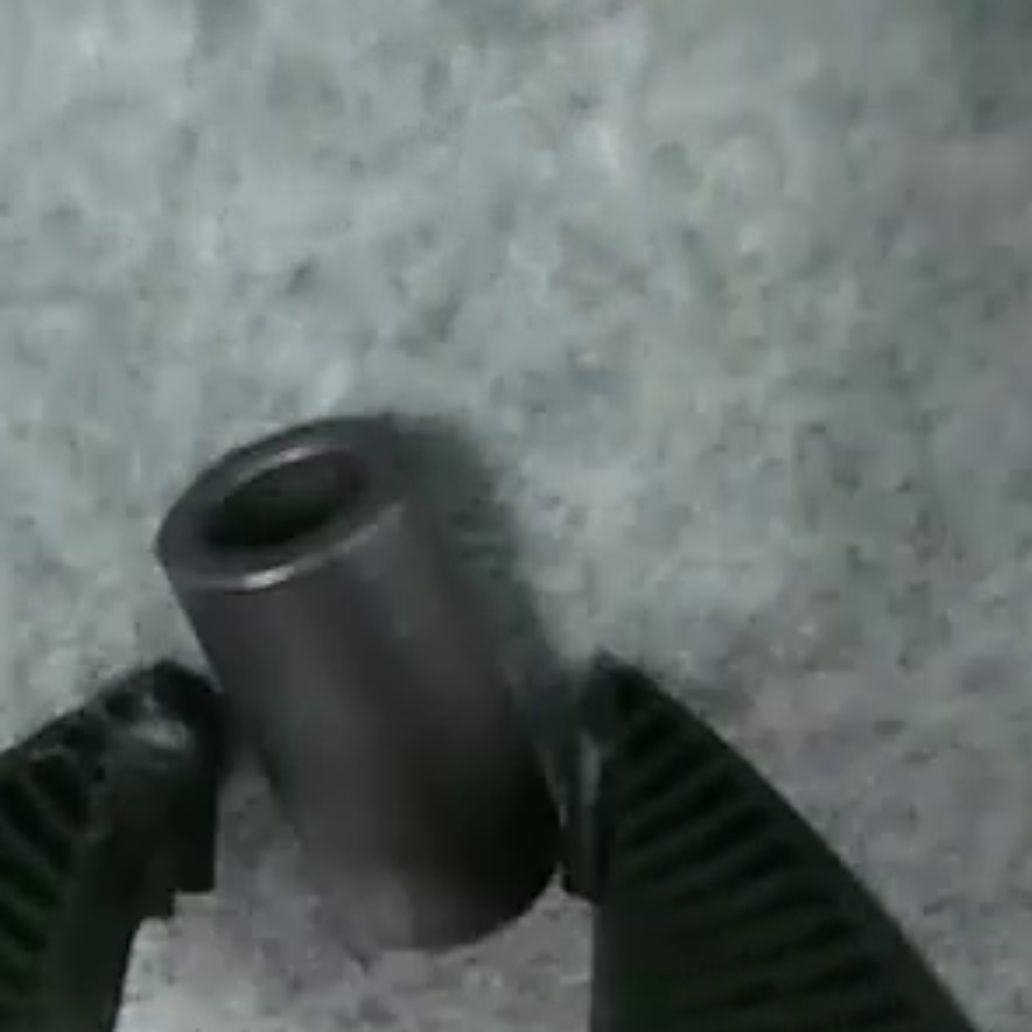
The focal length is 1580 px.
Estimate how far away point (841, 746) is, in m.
0.124
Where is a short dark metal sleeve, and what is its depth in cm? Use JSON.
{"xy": [323, 592], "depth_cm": 10.0}
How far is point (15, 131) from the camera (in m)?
0.099
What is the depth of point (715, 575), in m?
0.115
